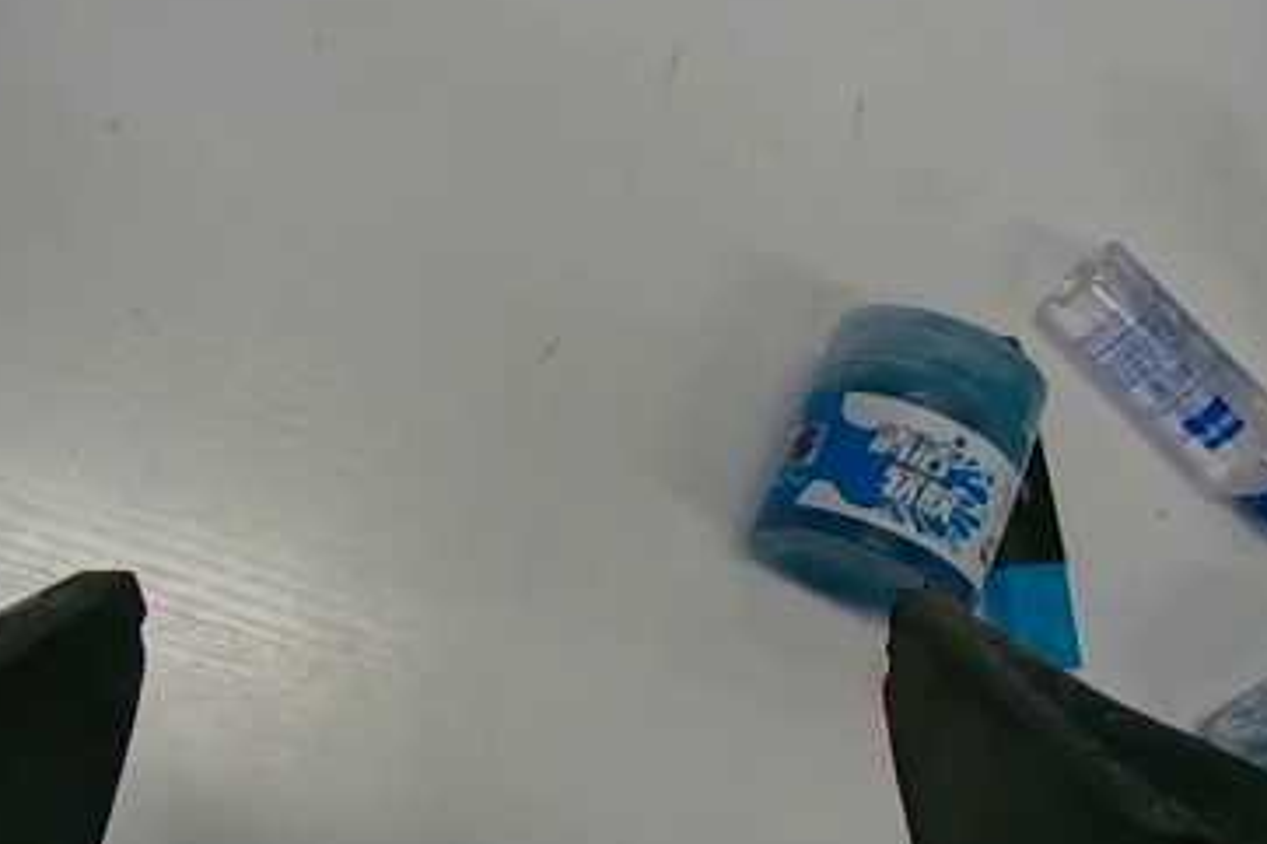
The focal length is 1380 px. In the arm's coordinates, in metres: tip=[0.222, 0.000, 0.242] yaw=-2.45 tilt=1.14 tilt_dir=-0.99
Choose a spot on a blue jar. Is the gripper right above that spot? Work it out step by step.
Blue jar: at (904, 460)
Spot straight below the gripper: (335, 727)
Offset right in the image ~ 0.139 m
Offset up in the image ~ 0.067 m
Image right, in the arm's axes = (cos(yaw), sin(yaw)) = (cos(-2.45), sin(-2.45)) = (-0.770, -0.638)
Image up, in the arm's axes = (-sin(yaw), cos(yaw)) = (0.638, -0.770)
Move = offset right * image right + offset up * image up = 0.139 * (-0.770, -0.638) + 0.067 * (0.638, -0.770) = (-0.064, -0.140) m
Target = tip + move = (0.222, 0.000) + (-0.064, -0.140) = (0.158, -0.140) m
Length of the move = sqrt((-0.064)**2 + (-0.140)**2) = 0.154 m
Lined up (within 0.02 m)? 0.154 >= 0.02, so no
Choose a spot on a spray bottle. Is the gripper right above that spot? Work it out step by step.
Spray bottle: at (1202, 404)
Spot straight below the gripper: (335, 727)
Offset right in the image ~ 0.257 m
Offset up in the image ~ 0.100 m
Image right, in the arm's axes = (cos(yaw), sin(yaw)) = (cos(-2.45), sin(-2.45)) = (-0.770, -0.638)
Image up, in the arm's axes = (-sin(yaw), cos(yaw)) = (0.638, -0.770)
Move = offset right * image right + offset up * image up = 0.257 * (-0.770, -0.638) + 0.100 * (0.638, -0.770) = (-0.134, -0.241) m
Target = tip + move = (0.222, 0.000) + (-0.134, -0.241) = (0.088, -0.241) m
Length of the move = sqrt((-0.134)**2 + (-0.241)**2) = 0.276 m
Lined up (within 0.02 m)? 0.276 >= 0.02, so no
